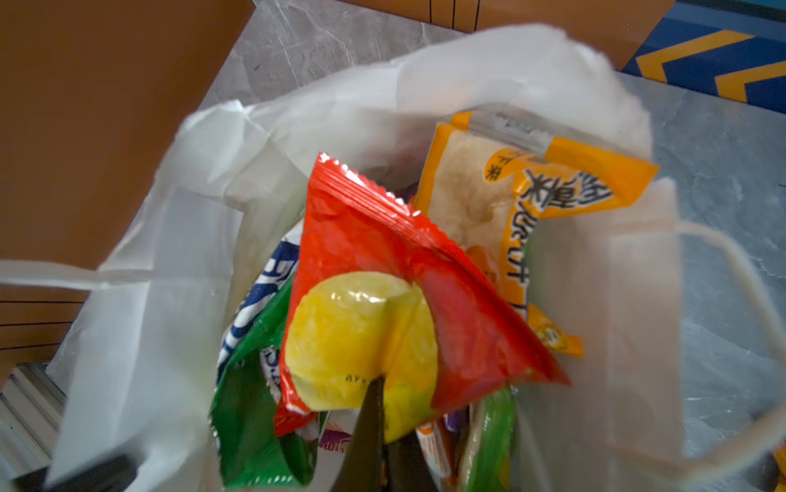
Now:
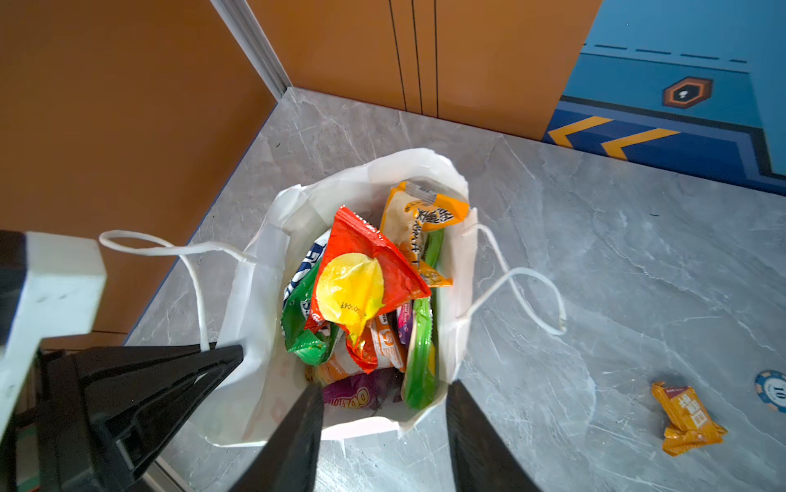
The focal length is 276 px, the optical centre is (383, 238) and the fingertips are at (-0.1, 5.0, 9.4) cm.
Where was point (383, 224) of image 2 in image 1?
[425, 206]
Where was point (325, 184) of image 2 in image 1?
[304, 106]
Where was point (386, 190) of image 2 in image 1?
[427, 129]
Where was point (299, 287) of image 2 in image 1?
[252, 336]
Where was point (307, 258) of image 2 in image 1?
[267, 274]
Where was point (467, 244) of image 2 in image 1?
[646, 265]
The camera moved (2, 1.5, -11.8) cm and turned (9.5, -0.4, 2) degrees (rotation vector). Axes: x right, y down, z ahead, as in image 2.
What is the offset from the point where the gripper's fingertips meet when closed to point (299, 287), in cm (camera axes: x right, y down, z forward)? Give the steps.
Same point in image 1: (252, 336)
Lens distortion: small
Without the rotation = (252, 336) rotated by (-9.5, 0.4, -2) degrees = (249, 396)
Disparity in y = 396 - 287 = 109 px
Pixels from centre = 396 - 238 = 158 px
Depth = (focal length · move down - pixels from centre · move ahead) / disparity = (276 · 1.5 - 158 · (-11.8)) / 109 = (414 - (-1864.4)) / 109 = 2278.4 / 109 = 20.9 cm
Right of the camera ≈ -6.3 cm
Down from the camera ≈ 3.5 cm
Offset = (right, down, depth) - fingertips = (-6.3, 3.5, 20.9) - (-0.1, 5.0, 9.4) = (-6.2, -1.5, 11.5) cm
Would the fingertips close on that exact spot? no
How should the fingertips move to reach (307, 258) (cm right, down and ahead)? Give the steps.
Same point in image 1: (267, 274)
Lens distortion: small
Without the rotation = (267, 274) rotated by (-9.5, 0.4, -2) degrees = (267, 326)
Disparity in y = 326 - 258 = 68 px
Pixels from centre = 326 - 238 = 88 px
Depth = (focal length · move down - pixels from centre · move ahead) / disparity = (276 · 1.5 - 88 · (-11.8)) / 68 = (414 - (-1038.4)) / 68 = 1452.4 / 68 = 21.4 cm
Right of the camera = (x - centre x) · depth / focal length = (307 - 383) · 21.4 / 276 = -5.9 cm
Down from the camera = (y - centre y) · depth / focal length = (258 - 238) · 21.4 / 276 = 1.6 cm
Offset = (right, down, depth) - fingertips = (-5.9, 1.6, 21.4) - (-0.1, 5.0, 9.4) = (-5.8, -3.4, 12.0) cm
Would the fingertips close on that exact spot? no
